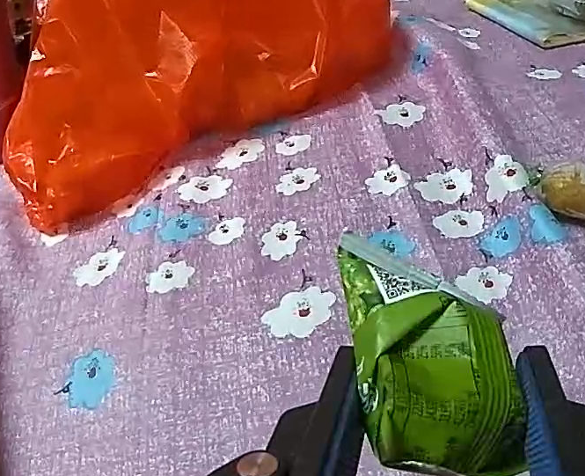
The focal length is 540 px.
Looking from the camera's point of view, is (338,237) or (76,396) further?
(338,237)

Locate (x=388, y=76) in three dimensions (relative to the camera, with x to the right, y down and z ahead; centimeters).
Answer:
(5.6, -9.9, 31.7)

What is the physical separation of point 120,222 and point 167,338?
0.085 meters

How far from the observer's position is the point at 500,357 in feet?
0.329

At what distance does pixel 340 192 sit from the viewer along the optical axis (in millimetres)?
247

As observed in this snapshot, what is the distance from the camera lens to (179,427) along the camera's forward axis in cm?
17.5

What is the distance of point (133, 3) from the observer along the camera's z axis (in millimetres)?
243

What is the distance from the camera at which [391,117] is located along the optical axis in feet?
0.926

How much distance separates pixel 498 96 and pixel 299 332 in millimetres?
182

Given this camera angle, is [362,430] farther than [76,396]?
No

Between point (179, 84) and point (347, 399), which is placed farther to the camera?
point (179, 84)

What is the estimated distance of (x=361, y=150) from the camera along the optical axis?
0.874ft

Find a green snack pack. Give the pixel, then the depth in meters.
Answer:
(433, 384), 0.095 meters

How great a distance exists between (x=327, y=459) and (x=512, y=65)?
0.307 meters

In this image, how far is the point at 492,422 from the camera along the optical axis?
0.093m

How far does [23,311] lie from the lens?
233 mm

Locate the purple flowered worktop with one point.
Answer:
(235,384)

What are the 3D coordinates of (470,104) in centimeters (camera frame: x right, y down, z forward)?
(8.7, -6.8, 25.5)

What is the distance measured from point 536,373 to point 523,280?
9.7 centimetres
